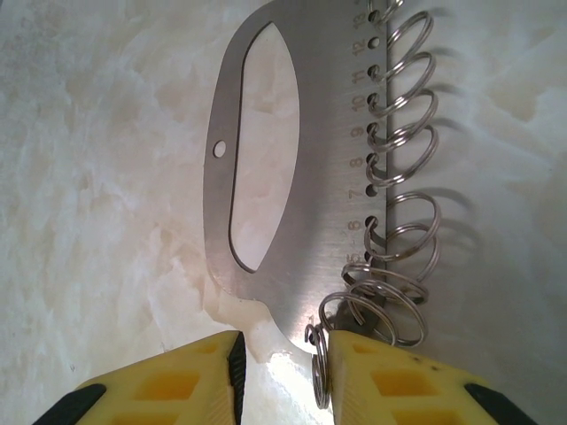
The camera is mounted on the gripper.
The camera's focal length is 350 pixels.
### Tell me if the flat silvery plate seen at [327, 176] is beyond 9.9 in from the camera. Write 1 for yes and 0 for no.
0

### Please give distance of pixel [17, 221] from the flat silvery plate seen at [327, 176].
Straight line: 277 mm.

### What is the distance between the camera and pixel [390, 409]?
Its depth is about 58 mm.

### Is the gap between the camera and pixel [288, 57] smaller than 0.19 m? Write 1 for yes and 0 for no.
1

